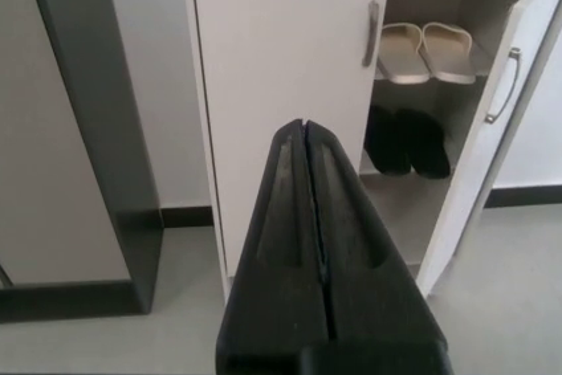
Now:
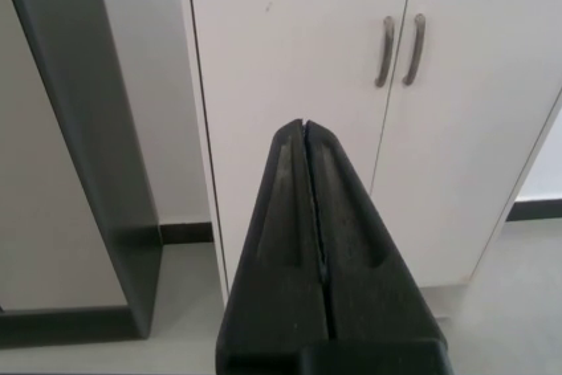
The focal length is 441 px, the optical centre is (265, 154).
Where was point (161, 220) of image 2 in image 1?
[162, 204]
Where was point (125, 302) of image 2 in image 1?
[128, 277]
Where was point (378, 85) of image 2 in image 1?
[364, 65]
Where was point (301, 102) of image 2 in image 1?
[296, 84]
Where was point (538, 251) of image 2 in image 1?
[523, 234]
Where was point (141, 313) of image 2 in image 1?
[143, 289]
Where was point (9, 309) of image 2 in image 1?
[19, 282]
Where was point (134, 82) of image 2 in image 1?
[138, 69]
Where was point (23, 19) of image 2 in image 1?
[40, 1]
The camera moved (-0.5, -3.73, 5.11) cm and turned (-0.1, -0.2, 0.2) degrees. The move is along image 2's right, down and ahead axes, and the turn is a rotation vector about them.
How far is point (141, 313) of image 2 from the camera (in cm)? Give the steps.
Match in image 1: (143, 289)
Lens distortion: small
With the camera's turn undone = (143, 289) rotated by (0.1, 0.2, -0.2) degrees = (145, 288)
Disparity in y = 288 - 313 = -25 px
Pixels from centre = 288 - 154 = 134 px
Depth = (focal length · move down - pixels from centre · move ahead) / disparity = (441 · (-3.73) - 134 · 5.11) / (-25) = (-1644.93 - 684.74) / (-25) = -2329.67 / (-25) = 93.2 cm
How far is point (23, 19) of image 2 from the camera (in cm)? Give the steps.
Match in image 1: (40, 1)
Lens distortion: small
With the camera's turn undone = (40, 1) rotated by (0.1, 0.2, -0.2) degrees = (41, 1)
Disparity in x = 41 - 23 = 18 px
Pixels from centre = 41 - 265 = -224 px
Depth = (focal length · move right - pixels from centre · move ahead) / disparity = (441 · (-0.5) - (-224) · 5.11) / 18 = (-220.5 - (-1144.64)) / 18 = 924.14 / 18 = 51.3 cm
